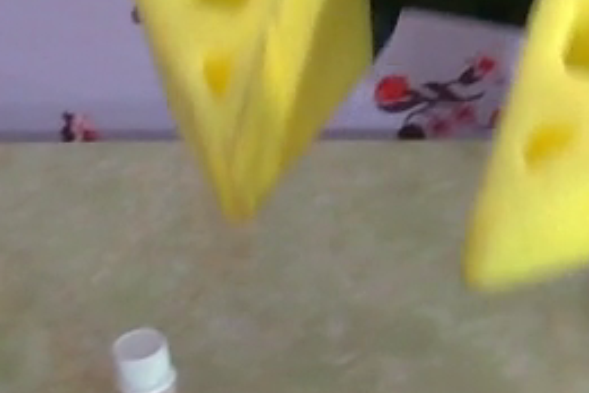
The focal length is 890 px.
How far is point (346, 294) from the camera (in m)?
0.527
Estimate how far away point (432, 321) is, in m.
0.496
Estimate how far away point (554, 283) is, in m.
0.516
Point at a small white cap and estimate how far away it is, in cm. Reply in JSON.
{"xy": [145, 362], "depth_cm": 41.3}
